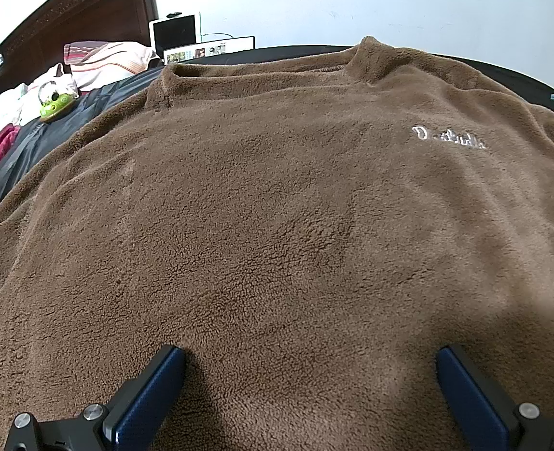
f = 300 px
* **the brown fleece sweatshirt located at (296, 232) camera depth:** 138mm
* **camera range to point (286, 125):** 200mm
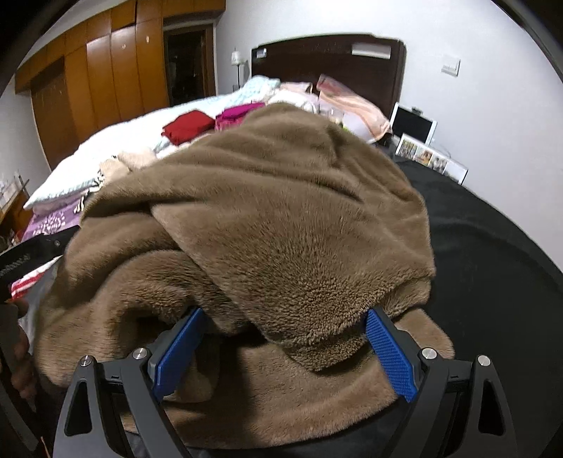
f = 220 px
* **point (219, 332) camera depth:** 107mm
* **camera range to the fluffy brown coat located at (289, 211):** 117mm
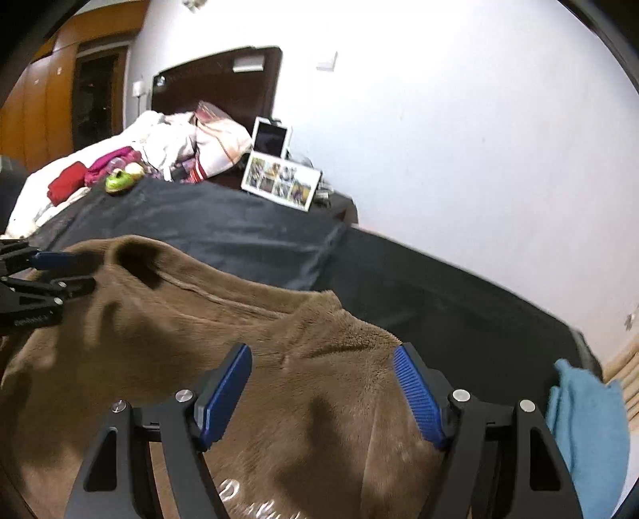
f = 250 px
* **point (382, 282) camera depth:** 312mm
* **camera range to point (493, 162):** 608mm
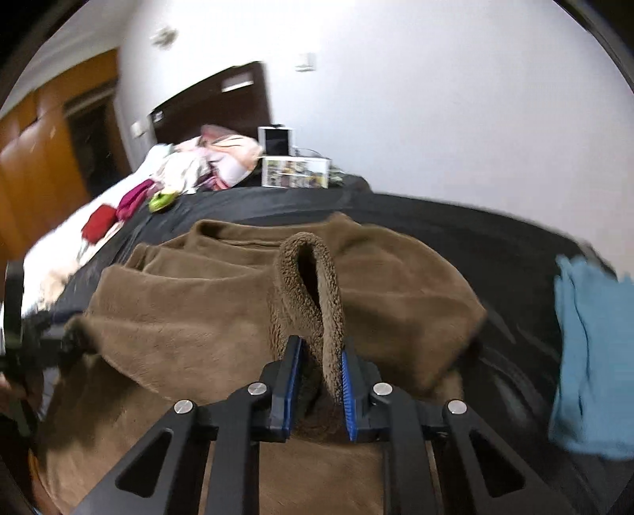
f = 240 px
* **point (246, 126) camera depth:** 1085mm
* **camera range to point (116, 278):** 186mm
